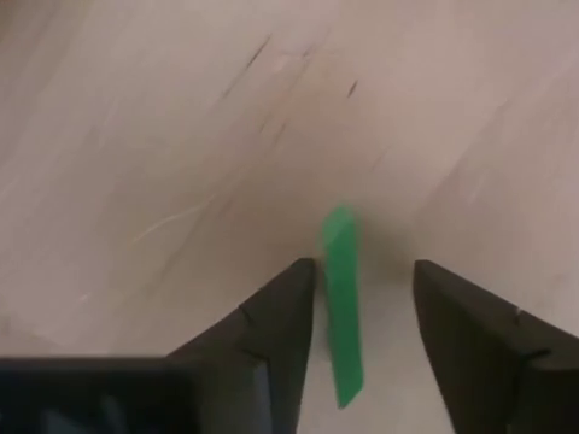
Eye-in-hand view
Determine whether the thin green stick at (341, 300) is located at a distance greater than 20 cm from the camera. nope
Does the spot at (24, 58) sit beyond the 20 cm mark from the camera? nope
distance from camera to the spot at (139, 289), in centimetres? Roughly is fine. 10 cm
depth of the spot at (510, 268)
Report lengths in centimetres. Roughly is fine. 10 cm
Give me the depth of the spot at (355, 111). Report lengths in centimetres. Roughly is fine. 9 cm
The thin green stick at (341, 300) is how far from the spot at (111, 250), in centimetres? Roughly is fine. 6 cm
